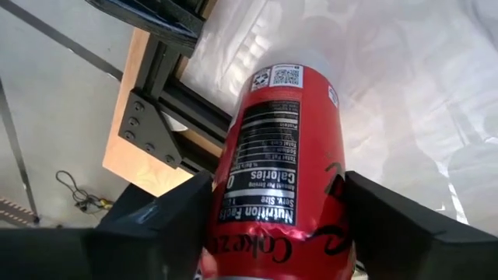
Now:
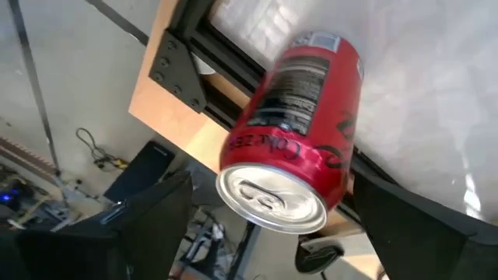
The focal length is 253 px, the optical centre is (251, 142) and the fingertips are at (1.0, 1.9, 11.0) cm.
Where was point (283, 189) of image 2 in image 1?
out of view
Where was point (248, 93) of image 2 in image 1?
[221, 146]
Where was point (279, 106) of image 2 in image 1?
[253, 186]
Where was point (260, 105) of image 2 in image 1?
[229, 185]
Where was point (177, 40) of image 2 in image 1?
[144, 101]
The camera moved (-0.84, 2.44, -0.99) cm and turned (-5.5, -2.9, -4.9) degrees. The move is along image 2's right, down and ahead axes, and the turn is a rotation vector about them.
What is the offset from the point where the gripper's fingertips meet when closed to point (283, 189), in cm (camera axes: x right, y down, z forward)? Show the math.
Same point in image 1: out of view, so can't triangulate
Estimated depth ≈ 10.5 cm
Right of the camera = (x - centre x) × depth / focal length = (283 - 251) × 10.5 / 253 = 1.3 cm
Down from the camera = (y - centre y) × depth / focal length = (189 - 142) × 10.5 / 253 = 2.0 cm
From the fingertips = (right, down, depth) - fingertips = (1.3, 2.0, 10.5) - (1.0, 1.9, 11.0) = (0.3, 0.1, -0.5) cm
Would closing now pinch that exact spot? yes
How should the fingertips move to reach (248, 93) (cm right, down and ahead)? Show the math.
Same point in image 1: (221, 146)
Lens distortion: small
With the camera's turn undone = (221, 146) rotated by (5.5, 2.9, 4.9) degrees = (235, 120)
Shift in y = 120 - 93 = 27 px
Pixels from centre = 120 - 142 = -22 px
Depth = (focal length × move down - pixels from centre × move ahead) / shift = (253 × 2.44 - (-22) × (-0.99)) / 27 = (617.32 - 21.78) / 27 = 595.54 / 27 = 22.1 cm
Right of the camera = (x - centre x) × depth / focal length = (248 - 251) × 22.1 / 253 = -0.3 cm
Down from the camera = (y - centre y) × depth / focal length = (93 - 142) × 22.1 / 253 = -4.3 cm
From the fingertips = (right, down, depth) - fingertips = (-0.3, -4.3, 22.1) - (1.0, 1.9, 11.0) = (-1.3, -6.2, 11.1) cm
Would closing now pinch that exact spot? no
